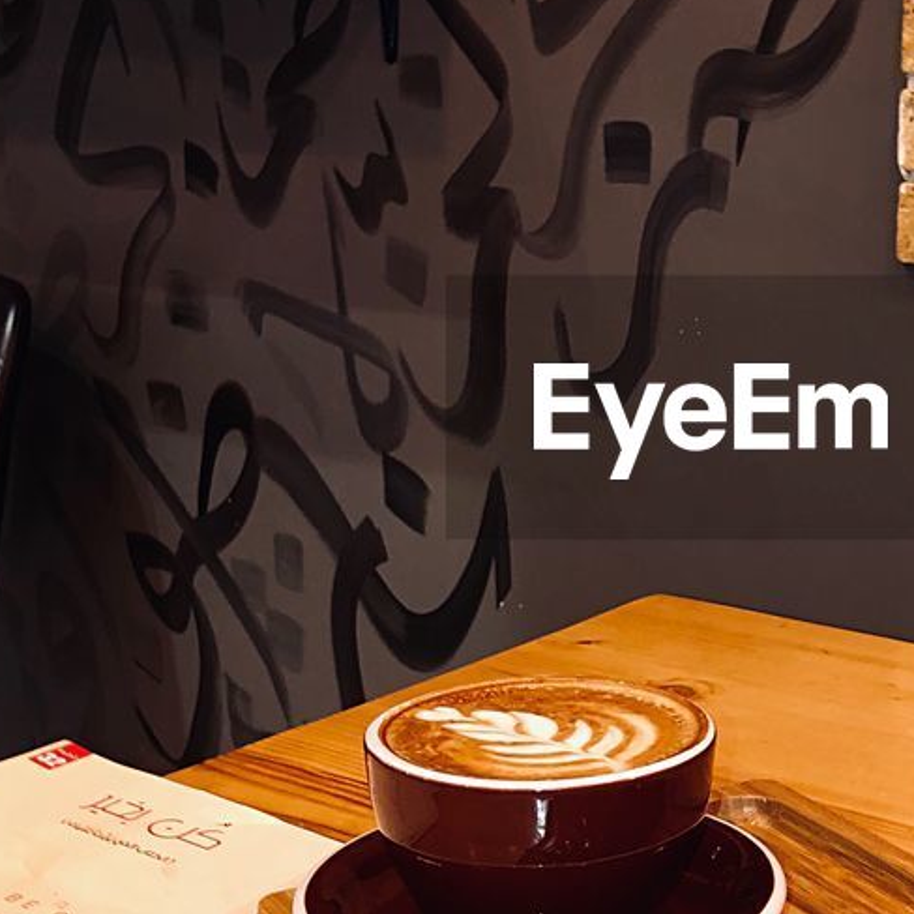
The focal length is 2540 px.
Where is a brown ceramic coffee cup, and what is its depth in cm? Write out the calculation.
Pixel: (540, 810)
Edges: (377, 823), (707, 796)
Apparent size = sqrt((707 - 377)^2 + (823 - 796)^2) = 331 px
Physical size ≈ 10.6 cm
Depth = focal length * physical size / apparent size = 2540 * 10.6 / 331 = 81.3 cm
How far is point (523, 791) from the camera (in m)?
0.793
